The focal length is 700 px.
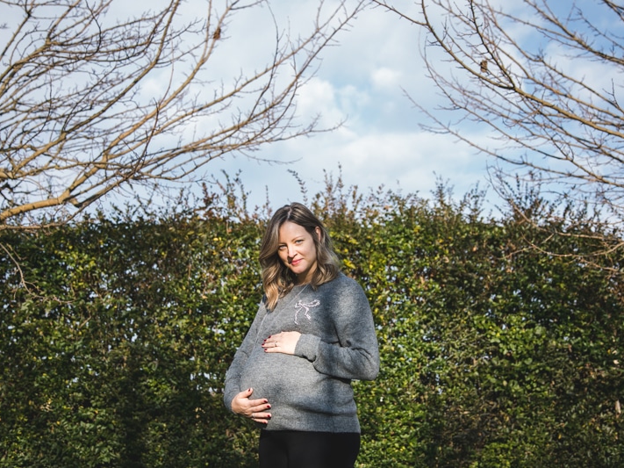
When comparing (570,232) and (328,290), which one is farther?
(570,232)

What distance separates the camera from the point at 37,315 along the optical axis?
504 cm

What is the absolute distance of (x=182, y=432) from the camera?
499cm

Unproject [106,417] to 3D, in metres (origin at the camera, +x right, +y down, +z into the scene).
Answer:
(-1.46, 1.30, 4.96)

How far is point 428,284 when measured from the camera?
511 centimetres

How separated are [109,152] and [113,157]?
52 millimetres

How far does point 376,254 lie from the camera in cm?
513

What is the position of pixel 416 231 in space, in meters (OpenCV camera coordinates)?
(0.78, -0.02, 5.22)

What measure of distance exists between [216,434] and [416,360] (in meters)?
1.52

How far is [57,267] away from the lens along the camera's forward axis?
5123 millimetres

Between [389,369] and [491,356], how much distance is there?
30.4 inches

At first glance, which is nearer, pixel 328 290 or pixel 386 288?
pixel 328 290

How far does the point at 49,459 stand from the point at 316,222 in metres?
3.36

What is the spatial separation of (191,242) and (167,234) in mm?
190

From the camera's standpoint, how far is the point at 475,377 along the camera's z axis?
5070 mm

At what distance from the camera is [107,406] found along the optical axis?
4.98 metres

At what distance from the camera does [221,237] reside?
5.15 metres

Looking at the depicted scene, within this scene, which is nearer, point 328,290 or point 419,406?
point 328,290

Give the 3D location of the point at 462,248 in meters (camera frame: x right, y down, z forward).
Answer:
(1.12, 0.11, 5.23)

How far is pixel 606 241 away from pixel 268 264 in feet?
10.7

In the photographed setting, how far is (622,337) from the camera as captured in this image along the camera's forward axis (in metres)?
5.16
